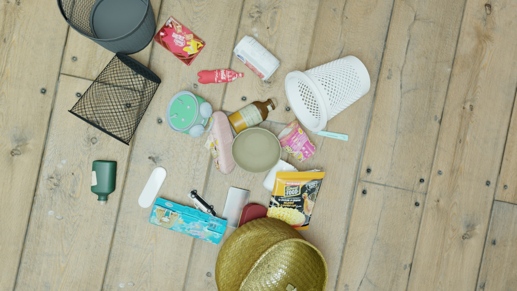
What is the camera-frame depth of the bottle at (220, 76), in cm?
115.0
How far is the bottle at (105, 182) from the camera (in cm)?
110.5
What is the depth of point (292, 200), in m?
1.12
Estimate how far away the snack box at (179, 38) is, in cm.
114.3
